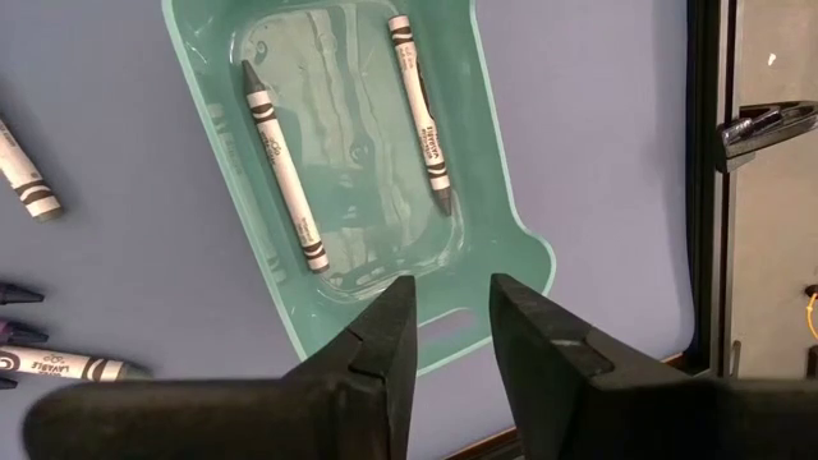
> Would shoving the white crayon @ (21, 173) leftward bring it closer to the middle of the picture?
No.
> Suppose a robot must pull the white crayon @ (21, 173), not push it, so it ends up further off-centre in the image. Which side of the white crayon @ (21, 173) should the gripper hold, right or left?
Left.
